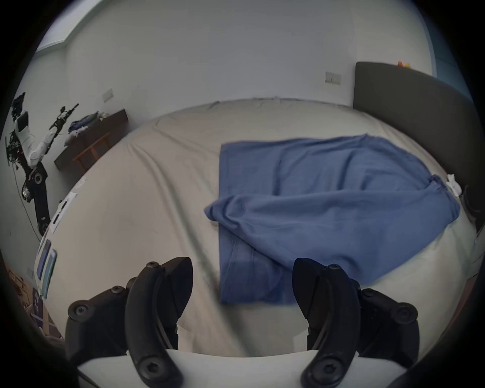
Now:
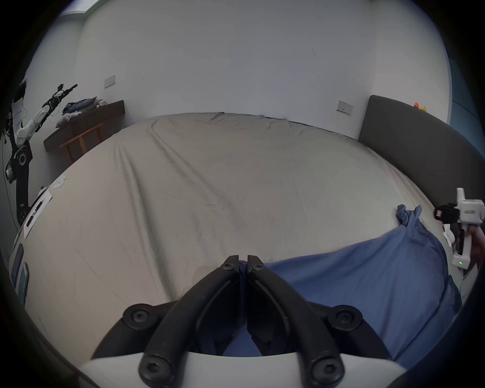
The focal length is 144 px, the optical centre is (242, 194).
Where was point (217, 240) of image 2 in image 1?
[215, 178]
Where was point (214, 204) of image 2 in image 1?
[213, 160]
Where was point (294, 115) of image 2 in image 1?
[285, 92]
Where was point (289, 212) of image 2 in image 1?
[271, 156]
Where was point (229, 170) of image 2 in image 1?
[224, 139]
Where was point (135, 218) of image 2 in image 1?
[154, 180]
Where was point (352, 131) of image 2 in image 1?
[344, 99]
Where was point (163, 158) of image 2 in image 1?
[171, 142]
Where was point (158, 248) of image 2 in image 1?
[173, 191]
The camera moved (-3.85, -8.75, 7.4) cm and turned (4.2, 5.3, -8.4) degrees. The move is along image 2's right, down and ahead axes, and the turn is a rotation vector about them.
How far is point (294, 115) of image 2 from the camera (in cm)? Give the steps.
In image 1: (285, 92)
Lens distortion: too large to triangulate
Estimated depth ≈ 101.0 cm
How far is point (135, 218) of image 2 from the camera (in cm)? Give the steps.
In image 1: (154, 180)
Lens distortion: too large to triangulate
Estimated depth ≈ 20.7 cm
